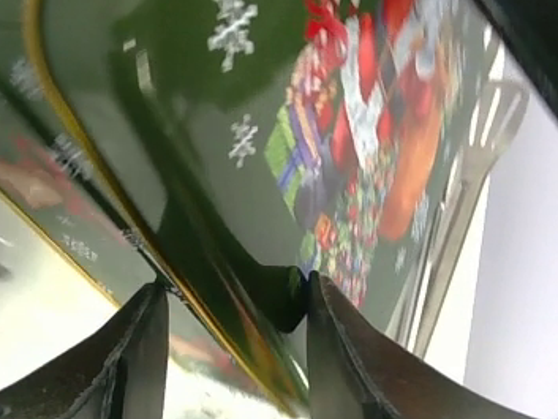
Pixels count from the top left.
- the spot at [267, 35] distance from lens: 110mm
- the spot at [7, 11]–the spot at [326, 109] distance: 69mm
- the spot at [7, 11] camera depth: 84mm
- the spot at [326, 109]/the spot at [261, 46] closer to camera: The spot at [261, 46]
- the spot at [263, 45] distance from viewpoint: 109mm
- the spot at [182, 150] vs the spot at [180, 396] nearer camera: The spot at [182, 150]
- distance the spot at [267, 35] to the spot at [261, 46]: 3mm
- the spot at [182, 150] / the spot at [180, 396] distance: 149mm
